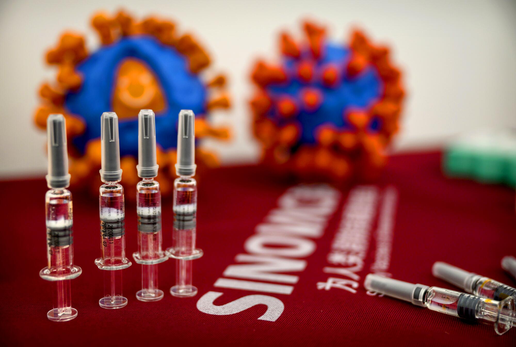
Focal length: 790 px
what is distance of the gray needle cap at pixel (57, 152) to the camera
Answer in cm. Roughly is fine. Estimated at 26cm.
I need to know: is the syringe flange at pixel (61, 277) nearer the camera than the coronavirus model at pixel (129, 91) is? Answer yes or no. yes
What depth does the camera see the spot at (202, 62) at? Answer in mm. The camera is 423mm from the spot at (202, 62).
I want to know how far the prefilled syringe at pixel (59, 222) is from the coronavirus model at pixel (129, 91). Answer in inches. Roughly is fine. approx 6in
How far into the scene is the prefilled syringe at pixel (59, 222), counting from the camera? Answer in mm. Somewhere near 268mm.
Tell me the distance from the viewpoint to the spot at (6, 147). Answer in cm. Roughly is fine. Its depth is about 53cm.
